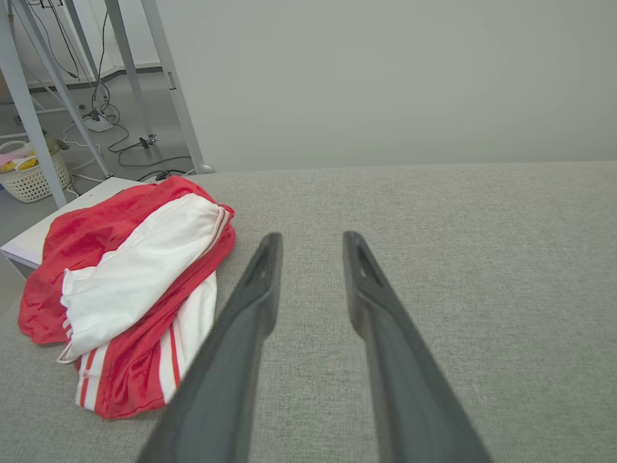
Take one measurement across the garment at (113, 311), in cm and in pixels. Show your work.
Actual size ≈ 19.6 cm
Opposite edges: (75, 398), (175, 177)
Size in the image = √((175 − 75)² + (398 − 177)²) = 243 px
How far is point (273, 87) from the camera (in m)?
0.618
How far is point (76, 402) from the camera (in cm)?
20.7
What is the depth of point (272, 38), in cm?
56.0
